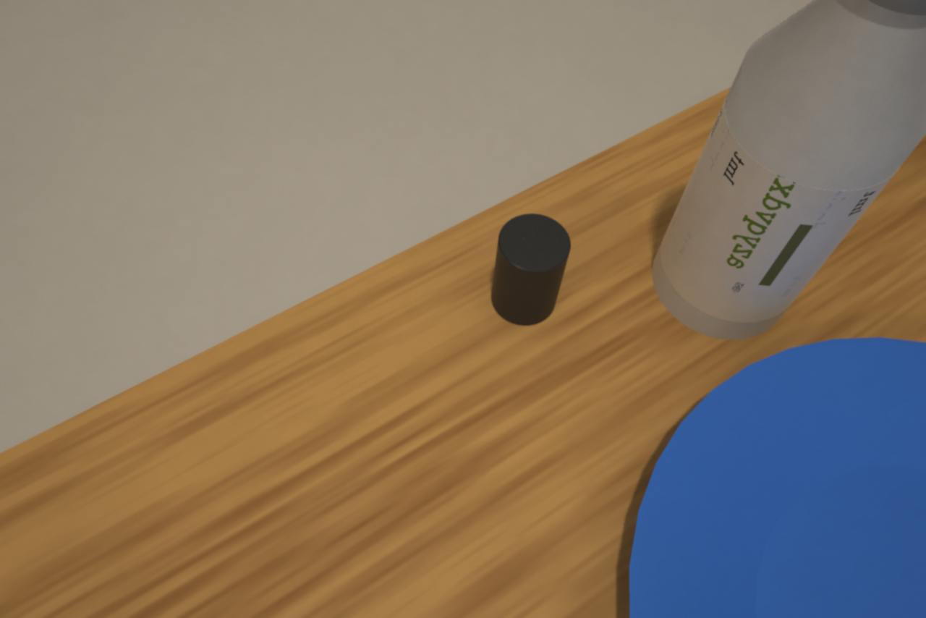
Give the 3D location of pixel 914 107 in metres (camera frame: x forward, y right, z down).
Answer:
(0.216, 0.134, -0.060)

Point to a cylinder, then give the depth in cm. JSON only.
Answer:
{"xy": [529, 268], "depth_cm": 28.2}

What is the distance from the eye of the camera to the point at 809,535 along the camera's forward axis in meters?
0.27

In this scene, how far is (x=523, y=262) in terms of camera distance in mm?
284

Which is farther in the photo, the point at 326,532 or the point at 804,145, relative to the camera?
the point at 326,532

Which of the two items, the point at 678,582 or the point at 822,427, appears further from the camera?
the point at 822,427

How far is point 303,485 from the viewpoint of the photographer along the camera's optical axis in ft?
0.91

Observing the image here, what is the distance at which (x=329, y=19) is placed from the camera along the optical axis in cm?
42.3

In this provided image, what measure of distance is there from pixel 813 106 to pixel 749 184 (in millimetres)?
36

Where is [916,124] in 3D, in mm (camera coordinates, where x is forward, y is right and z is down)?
(220, 138, -56)

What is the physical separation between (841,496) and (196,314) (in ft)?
0.90

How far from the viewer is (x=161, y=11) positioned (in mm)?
422

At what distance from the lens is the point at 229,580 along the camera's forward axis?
0.26m

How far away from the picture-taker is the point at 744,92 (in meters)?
0.23

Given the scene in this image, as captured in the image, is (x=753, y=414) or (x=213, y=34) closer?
(x=753, y=414)

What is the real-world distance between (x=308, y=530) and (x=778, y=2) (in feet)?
1.35

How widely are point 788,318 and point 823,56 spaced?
0.14 m

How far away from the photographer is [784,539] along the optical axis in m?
0.27
